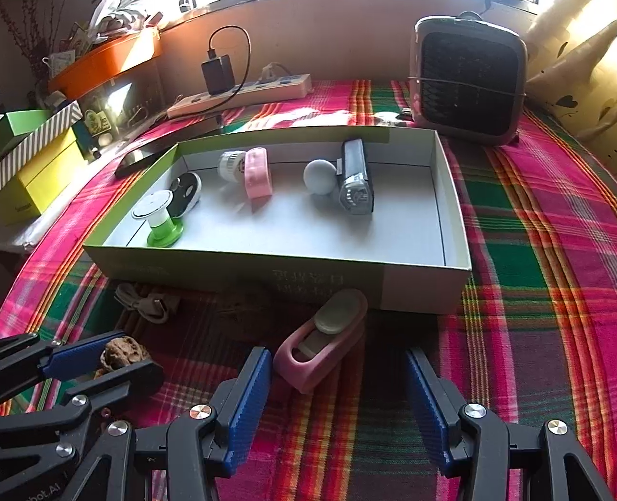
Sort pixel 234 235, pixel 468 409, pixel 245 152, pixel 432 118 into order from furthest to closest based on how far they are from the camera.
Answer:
1. pixel 432 118
2. pixel 245 152
3. pixel 234 235
4. pixel 468 409

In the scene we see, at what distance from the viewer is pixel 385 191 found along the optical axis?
211 mm

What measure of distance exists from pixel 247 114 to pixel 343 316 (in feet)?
1.227

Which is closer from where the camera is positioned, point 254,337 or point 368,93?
point 254,337

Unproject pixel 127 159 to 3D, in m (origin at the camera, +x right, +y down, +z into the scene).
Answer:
(-0.258, -0.134, 0.349)

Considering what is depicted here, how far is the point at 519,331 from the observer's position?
0.121m

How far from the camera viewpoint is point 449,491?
0.258 feet

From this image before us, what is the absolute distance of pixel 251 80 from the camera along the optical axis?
22.00 inches

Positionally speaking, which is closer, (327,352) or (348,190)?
(327,352)

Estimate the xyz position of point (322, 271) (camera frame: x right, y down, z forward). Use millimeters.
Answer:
(6, 9, 129)

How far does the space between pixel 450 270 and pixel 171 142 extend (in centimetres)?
36.9

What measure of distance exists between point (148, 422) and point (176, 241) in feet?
0.427

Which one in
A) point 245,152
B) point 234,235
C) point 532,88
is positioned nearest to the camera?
point 234,235

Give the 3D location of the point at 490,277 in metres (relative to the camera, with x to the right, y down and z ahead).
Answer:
(0.105, 0.014, 0.148)

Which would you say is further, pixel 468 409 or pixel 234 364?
pixel 234 364

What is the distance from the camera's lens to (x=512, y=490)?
0.228 ft

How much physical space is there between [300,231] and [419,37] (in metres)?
0.225

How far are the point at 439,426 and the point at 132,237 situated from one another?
0.250 m

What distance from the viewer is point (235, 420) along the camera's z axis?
73 mm

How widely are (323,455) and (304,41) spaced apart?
629 millimetres

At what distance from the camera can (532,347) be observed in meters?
0.113

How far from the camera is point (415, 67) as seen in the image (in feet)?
0.784

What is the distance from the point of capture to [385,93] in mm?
406
